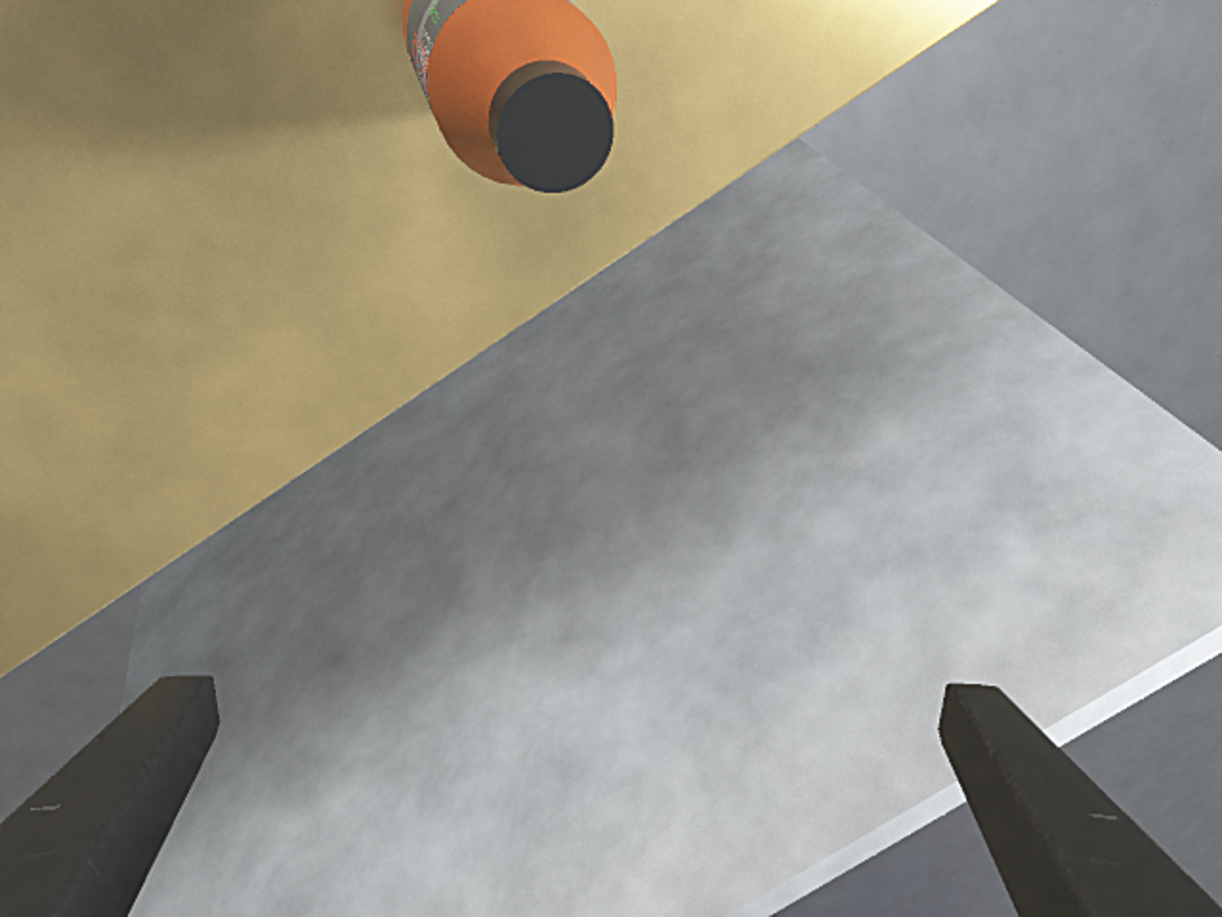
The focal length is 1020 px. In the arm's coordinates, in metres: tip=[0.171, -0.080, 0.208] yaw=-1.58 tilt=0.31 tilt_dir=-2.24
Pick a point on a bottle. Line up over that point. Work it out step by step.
Bottle: pixel (516, 86)
Going straight down, the gripper lands at: (382, 70)
Offset right in the image ~ 0.025 m
Offset up in the image ~ 0.025 m
Image right, in the arm's axes = (cos(yaw), sin(yaw)) = (cos(-1.58), sin(-1.58)) = (-0.009, -1.000)
Image up, in the arm's axes = (-sin(yaw), cos(yaw)) = (1.000, -0.009)
Move = offset right * image right + offset up * image up = 0.025 * (-0.009, -1.000) + 0.025 * (1.000, -0.009) = (0.025, -0.025) m
Target = tip + move = (0.171, -0.080) + (0.025, -0.025) = (0.196, -0.105) m
Distance to move = sqrt(0.025**2 + (-0.025)**2) = 0.035 m
Lined up already (within 0.02 m)? 0.035 >= 0.02, so no
